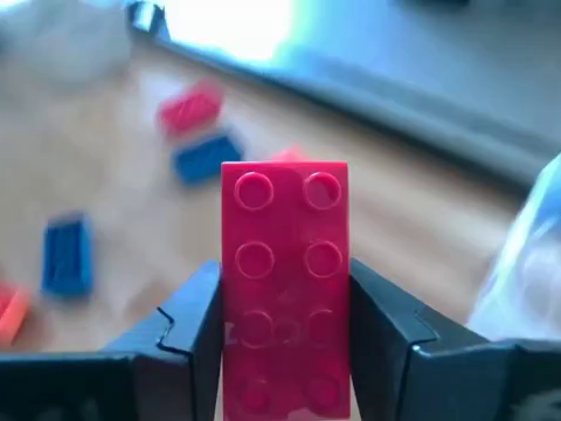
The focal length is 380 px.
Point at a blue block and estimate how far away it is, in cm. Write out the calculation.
Pixel: (200, 158)
Edge pixels: (176, 171), (236, 148)
Size in pixels = √((236 − 176)² + (171 − 148)²) = 64 px
True size ≈ 6.0 cm
Depth = focal length × true size ÷ size in pixels = 380 × 6.0 ÷ 64 = 35.6 cm
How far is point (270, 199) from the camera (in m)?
0.089
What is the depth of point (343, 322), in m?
0.088
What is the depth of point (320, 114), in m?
0.417
